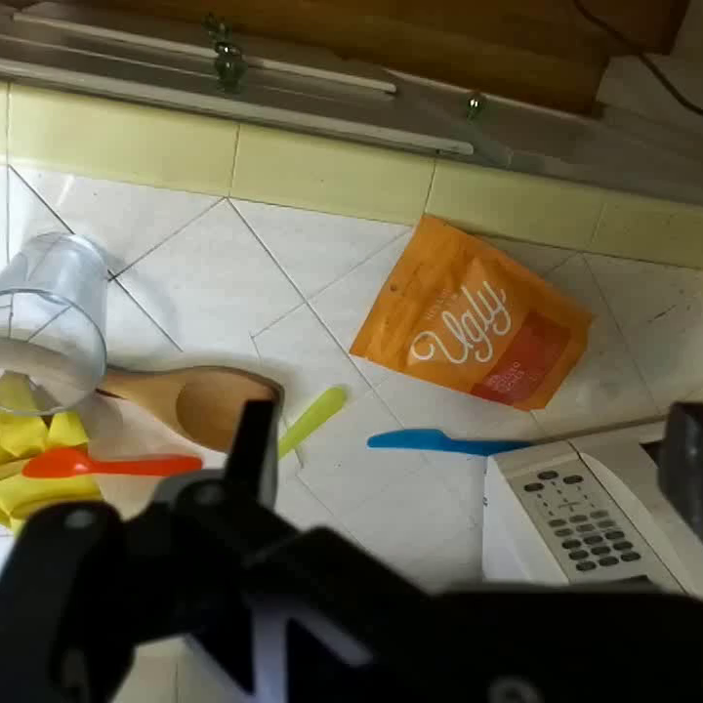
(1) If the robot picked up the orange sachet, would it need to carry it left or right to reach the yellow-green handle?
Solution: Left
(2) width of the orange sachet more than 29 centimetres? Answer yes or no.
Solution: No
